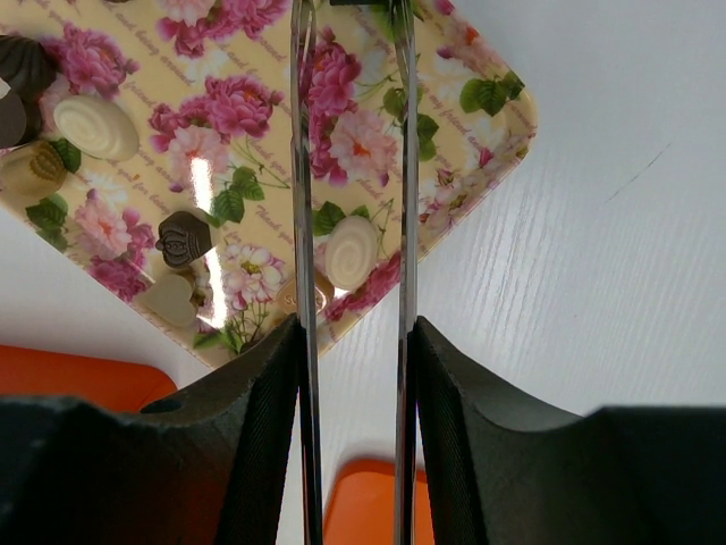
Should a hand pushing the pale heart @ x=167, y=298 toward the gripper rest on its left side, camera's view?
yes

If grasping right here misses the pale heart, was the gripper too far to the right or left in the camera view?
right

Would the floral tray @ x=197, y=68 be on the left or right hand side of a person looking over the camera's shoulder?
left

